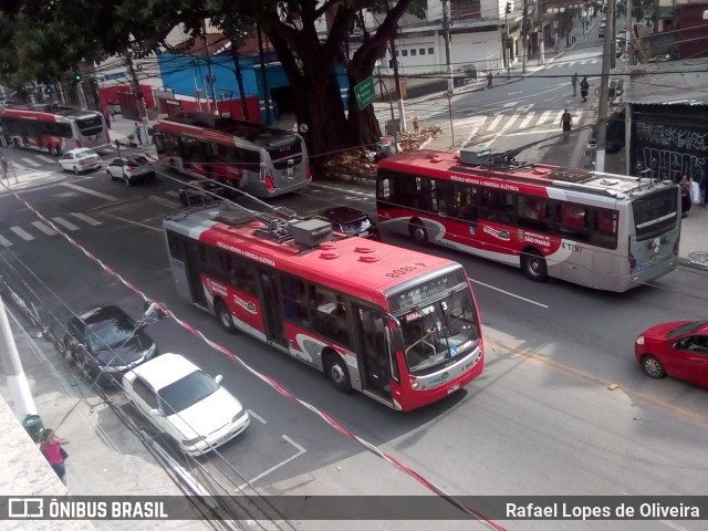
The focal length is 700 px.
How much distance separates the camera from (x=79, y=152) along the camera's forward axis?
4050cm

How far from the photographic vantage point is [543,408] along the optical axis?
12.6 m

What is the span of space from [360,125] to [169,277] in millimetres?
14593

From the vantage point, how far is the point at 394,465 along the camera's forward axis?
37.1 ft

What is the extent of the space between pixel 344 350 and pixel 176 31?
5314 centimetres

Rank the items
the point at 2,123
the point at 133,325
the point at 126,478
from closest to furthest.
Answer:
the point at 126,478 < the point at 133,325 < the point at 2,123

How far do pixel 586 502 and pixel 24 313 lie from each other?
15.4 meters

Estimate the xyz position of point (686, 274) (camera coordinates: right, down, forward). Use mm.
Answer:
(8568, 242, 18000)

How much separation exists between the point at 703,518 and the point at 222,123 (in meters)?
26.6

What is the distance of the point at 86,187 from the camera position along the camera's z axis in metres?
36.2

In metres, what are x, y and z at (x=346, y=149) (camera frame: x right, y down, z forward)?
(-0.33, -5.31, 32.06)

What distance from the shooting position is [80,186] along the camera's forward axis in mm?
36719

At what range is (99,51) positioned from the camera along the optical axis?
21.8m

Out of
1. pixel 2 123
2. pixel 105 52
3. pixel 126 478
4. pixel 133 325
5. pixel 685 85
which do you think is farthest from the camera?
pixel 2 123

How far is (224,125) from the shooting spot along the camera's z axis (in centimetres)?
3148

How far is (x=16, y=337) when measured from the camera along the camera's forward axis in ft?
55.8

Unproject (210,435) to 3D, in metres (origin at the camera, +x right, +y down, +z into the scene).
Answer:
(-2.48, 2.94, 12.08)

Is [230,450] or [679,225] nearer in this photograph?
[230,450]

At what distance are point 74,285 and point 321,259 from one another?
36.3 feet

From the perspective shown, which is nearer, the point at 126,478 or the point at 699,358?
the point at 126,478

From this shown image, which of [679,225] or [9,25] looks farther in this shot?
[9,25]

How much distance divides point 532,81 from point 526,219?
151 ft

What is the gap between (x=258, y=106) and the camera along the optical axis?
5050 cm
